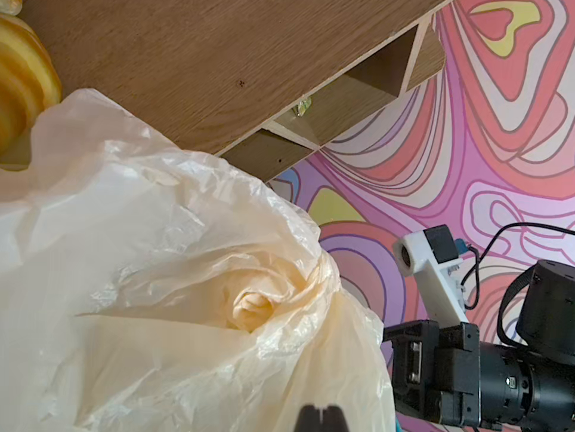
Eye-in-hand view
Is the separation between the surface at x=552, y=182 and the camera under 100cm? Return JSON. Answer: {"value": true}
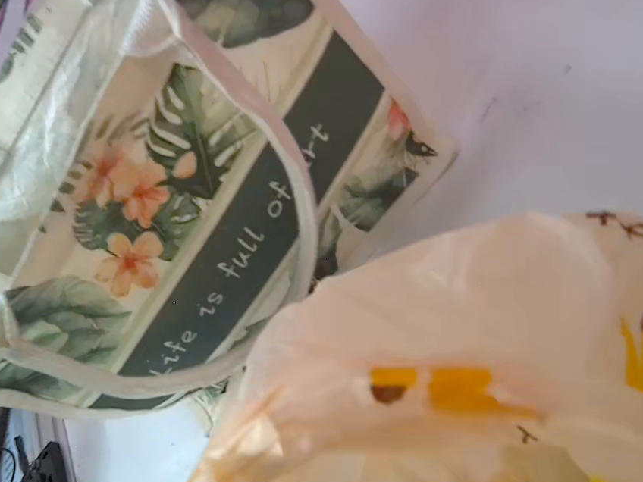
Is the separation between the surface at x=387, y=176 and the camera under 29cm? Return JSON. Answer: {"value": false}
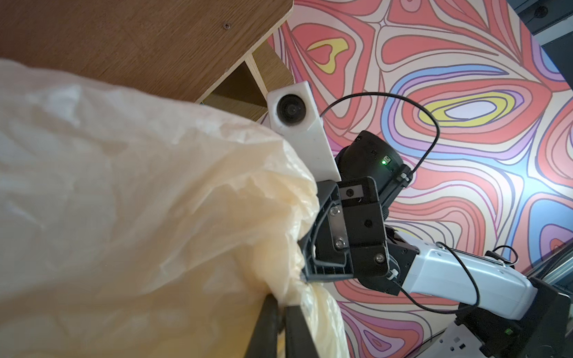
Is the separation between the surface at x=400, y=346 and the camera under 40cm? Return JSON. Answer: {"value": false}
